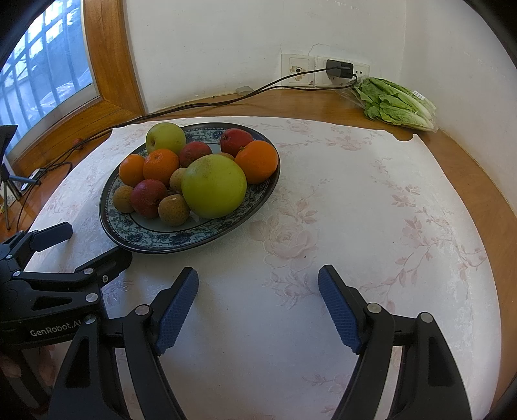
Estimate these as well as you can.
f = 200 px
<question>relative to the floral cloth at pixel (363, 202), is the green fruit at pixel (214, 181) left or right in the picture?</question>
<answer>left</answer>
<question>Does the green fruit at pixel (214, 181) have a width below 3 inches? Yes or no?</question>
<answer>yes</answer>
